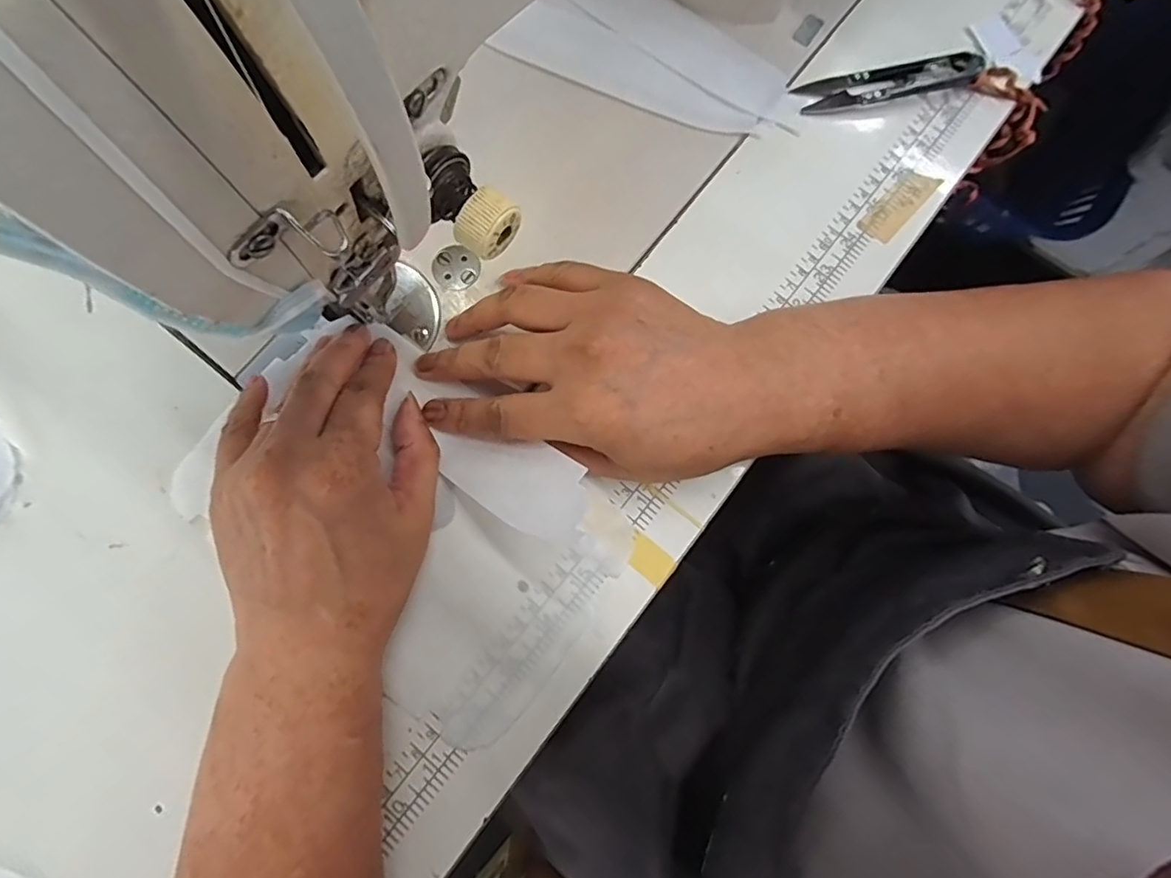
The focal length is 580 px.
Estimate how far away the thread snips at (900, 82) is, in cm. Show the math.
Edges: (791, 95), (983, 56)
Real size ≈ 11.0 cm
Apparent size = √((983 − 791)² + (95 − 56)²) = 196 px
Depth = focal length × real size / apparent size = 580 × 11.0 / 196 = 32.6 cm
